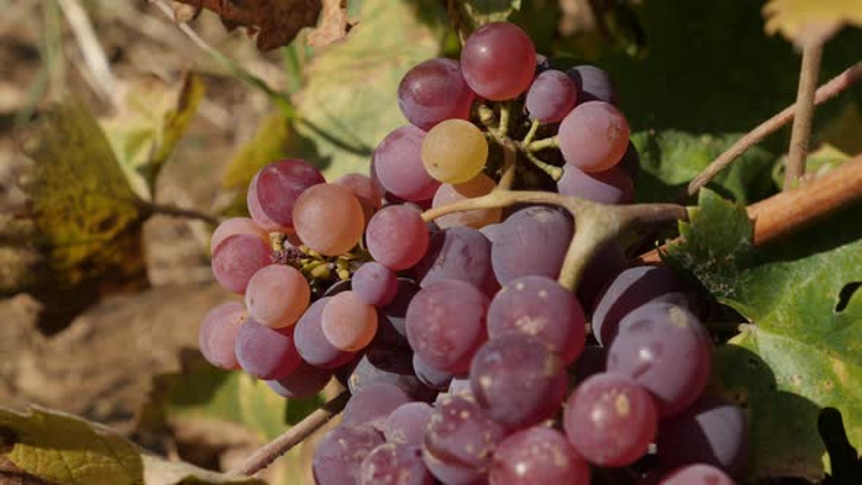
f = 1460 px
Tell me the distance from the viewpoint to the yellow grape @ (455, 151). About 9.8 inches.
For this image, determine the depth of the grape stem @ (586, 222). About 9.1 inches.
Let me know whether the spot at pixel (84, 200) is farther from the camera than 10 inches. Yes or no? Yes.
